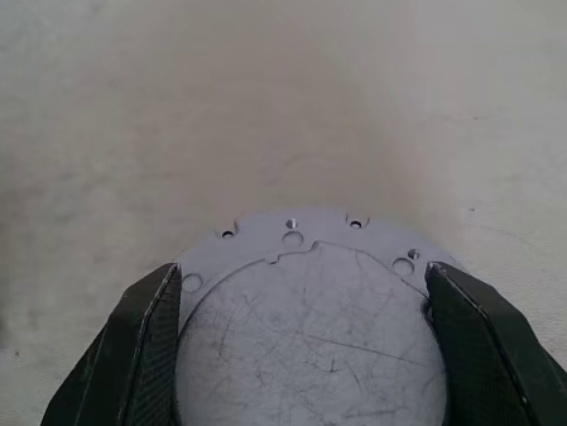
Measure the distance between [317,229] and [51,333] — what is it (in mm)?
78

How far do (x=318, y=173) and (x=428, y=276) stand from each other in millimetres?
69

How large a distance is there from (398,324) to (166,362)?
0.043 m

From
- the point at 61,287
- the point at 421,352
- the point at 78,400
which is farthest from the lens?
the point at 61,287

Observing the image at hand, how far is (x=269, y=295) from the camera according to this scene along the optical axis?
0.099 meters

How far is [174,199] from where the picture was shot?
0.154 meters

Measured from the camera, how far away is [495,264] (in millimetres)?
139

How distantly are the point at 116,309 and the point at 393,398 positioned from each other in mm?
49

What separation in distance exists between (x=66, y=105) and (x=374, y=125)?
11.6 centimetres

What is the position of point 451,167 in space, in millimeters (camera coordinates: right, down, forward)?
(52, -14, 158)

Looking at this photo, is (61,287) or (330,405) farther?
(61,287)

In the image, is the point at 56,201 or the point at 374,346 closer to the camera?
the point at 374,346

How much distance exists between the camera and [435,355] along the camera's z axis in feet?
0.302

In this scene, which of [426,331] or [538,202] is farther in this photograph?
[538,202]

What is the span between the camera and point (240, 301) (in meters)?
0.098

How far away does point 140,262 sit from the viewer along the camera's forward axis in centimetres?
14.1

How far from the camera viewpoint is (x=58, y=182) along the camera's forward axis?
0.530ft

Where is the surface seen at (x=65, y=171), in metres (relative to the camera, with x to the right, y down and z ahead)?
(-0.075, -0.014, 0.164)

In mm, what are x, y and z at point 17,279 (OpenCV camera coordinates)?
(-78, 19, 139)

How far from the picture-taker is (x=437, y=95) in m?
0.178

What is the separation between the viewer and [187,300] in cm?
9.9

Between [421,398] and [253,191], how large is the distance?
3.39 inches

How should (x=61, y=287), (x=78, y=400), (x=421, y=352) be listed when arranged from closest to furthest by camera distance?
(x=78, y=400)
(x=421, y=352)
(x=61, y=287)
